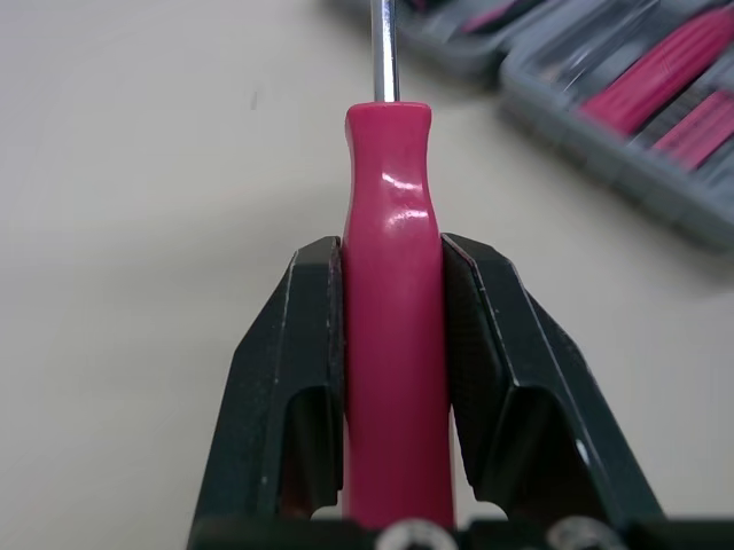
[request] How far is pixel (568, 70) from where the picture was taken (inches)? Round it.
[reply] 8
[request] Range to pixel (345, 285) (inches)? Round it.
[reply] 3
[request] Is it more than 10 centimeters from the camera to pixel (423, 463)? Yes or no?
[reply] No
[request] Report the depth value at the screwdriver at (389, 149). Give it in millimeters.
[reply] 93
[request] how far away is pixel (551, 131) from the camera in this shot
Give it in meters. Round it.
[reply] 0.19
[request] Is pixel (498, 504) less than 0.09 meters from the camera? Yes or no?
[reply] Yes
